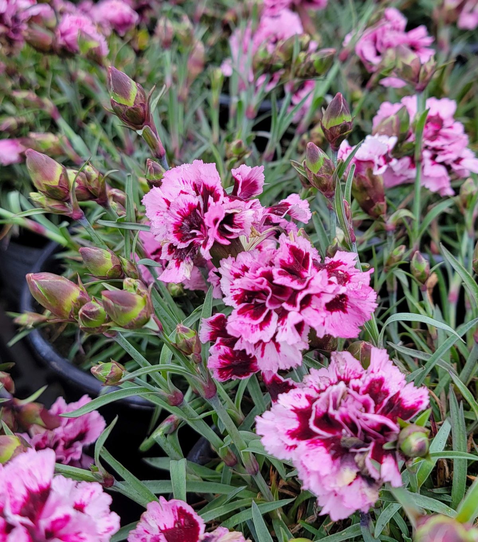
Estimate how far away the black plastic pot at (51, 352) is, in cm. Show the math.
Edges: (52, 242), (151, 410)
Real size ≈ 9.7 cm
Size in pixels = √((151 − 52)² + (410 − 242)²) = 195 px
Focal length ≈ 560 px
Distance from the camera = focal length × real size / size in pixels = 560 × 9.7 / 195 = 27.9 cm
